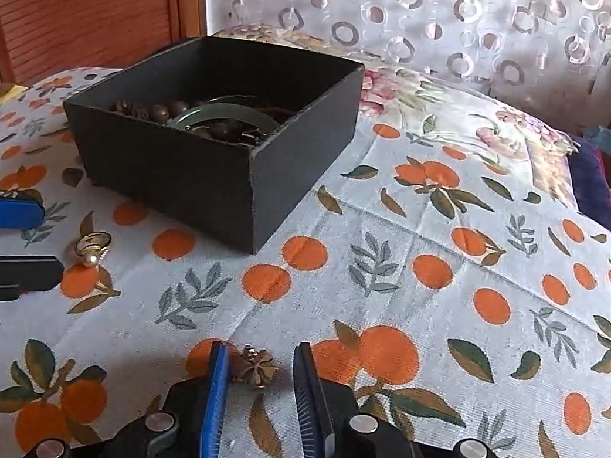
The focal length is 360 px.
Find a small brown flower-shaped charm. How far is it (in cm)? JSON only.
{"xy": [254, 365], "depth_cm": 13.0}
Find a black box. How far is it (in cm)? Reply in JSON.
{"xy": [234, 193], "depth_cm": 13.9}
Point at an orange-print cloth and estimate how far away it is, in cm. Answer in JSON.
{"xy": [472, 307], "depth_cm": 14.6}
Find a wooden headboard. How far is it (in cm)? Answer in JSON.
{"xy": [6, 7], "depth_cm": 53.9}
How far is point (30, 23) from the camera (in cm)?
62.6
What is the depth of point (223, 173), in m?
0.14
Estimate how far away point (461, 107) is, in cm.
89.0
